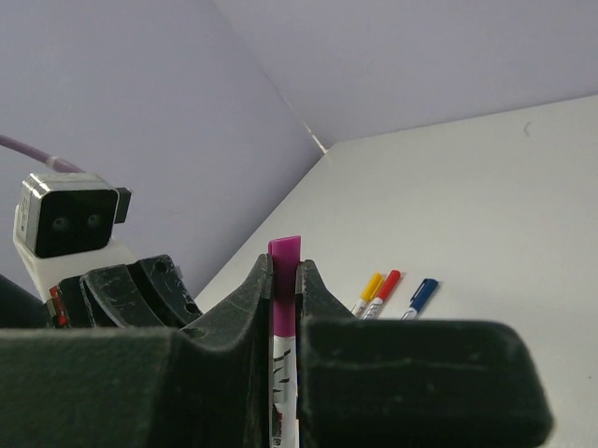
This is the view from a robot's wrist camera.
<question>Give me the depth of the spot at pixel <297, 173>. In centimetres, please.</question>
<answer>93 centimetres</answer>
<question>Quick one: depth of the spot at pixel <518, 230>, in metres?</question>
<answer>0.39 metres</answer>
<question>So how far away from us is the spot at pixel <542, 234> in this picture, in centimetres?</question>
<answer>37 centimetres</answer>
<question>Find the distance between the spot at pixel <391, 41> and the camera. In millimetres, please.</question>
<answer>599 millimetres</answer>
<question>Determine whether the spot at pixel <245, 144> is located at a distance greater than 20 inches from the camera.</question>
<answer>Yes</answer>
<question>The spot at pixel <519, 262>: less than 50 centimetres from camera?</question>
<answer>Yes</answer>
